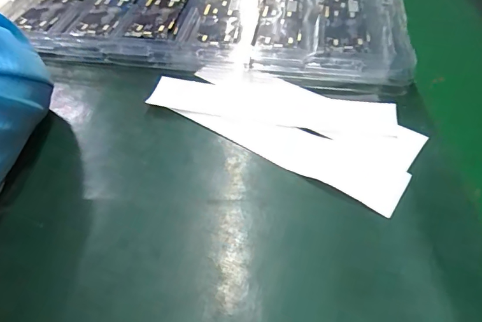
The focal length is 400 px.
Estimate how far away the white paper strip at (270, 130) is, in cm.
33.8
